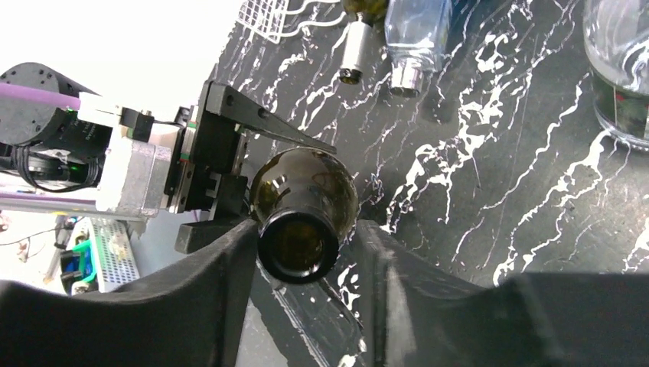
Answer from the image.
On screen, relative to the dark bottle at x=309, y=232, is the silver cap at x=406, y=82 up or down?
up
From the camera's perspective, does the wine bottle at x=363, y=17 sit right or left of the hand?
right
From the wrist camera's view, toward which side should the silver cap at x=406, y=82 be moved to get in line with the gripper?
left
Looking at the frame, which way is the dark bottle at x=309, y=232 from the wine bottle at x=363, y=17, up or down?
down
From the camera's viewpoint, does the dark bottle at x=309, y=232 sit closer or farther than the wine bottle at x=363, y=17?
closer
